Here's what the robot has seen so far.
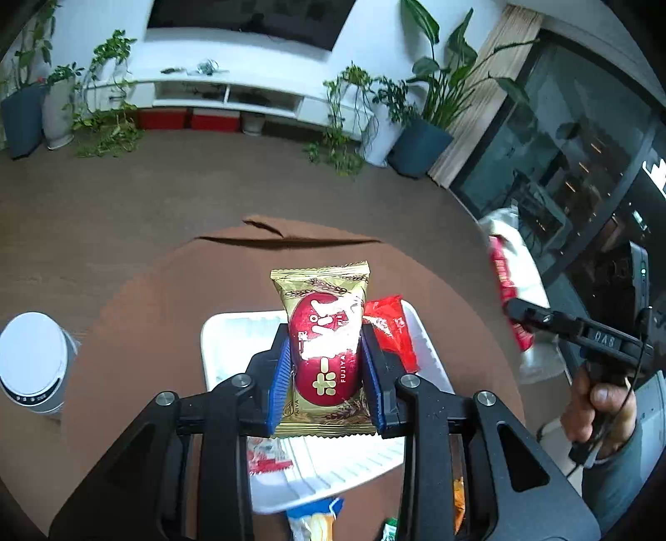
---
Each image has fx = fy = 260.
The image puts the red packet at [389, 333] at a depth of 33 cm.
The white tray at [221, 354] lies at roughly 26 cm from the camera.
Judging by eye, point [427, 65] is 125 cm from the camera.
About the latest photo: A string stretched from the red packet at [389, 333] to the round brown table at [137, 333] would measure 33 cm.
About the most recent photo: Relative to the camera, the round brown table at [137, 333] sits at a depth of 25 cm.
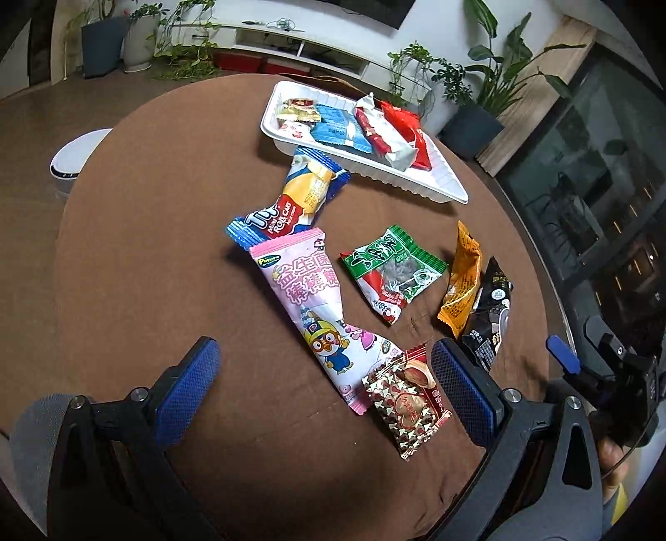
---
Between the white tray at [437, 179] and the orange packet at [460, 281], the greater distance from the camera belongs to the white tray.
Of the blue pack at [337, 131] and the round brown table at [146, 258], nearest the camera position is the round brown table.
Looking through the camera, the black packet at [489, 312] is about 22 cm away.
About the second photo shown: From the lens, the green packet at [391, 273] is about 22 cm away.
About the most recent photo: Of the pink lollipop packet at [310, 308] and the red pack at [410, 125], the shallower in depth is the pink lollipop packet.
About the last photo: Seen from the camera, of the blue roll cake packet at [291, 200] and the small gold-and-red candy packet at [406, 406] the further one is the blue roll cake packet.
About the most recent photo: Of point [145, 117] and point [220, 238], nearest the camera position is point [220, 238].
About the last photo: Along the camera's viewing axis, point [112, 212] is 16 cm out.
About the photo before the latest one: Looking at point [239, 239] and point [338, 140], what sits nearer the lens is point [239, 239].
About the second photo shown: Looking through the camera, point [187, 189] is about 21 cm away.
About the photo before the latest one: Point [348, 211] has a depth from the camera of 151 cm.
